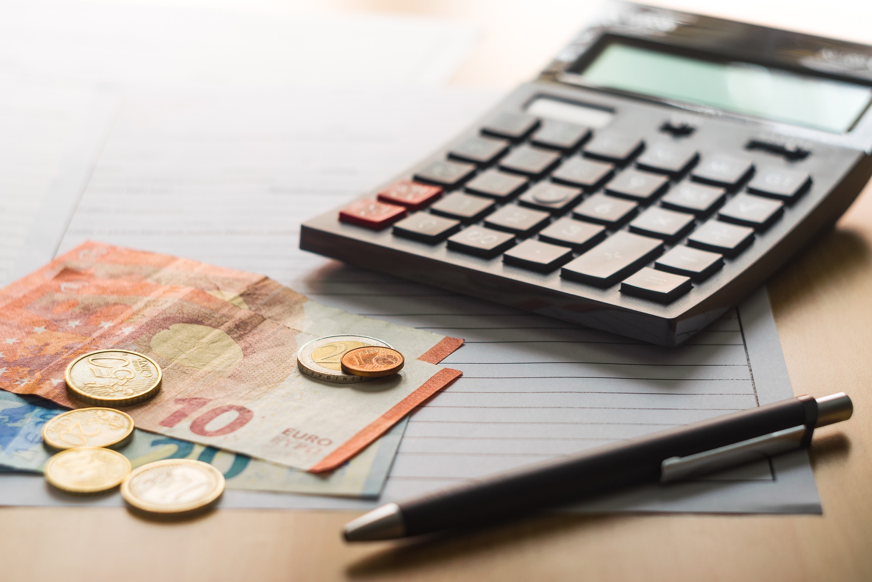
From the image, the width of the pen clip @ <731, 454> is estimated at 0.5 centimetres.
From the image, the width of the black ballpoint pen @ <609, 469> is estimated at 1.0 centimetres.
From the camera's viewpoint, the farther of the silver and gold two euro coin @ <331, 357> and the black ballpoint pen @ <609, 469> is the silver and gold two euro coin.
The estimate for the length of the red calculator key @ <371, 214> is 2.0 centimetres.
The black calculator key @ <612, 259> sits 38.6 centimetres from the camera.
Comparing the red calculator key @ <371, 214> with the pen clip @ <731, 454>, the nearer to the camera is the pen clip.
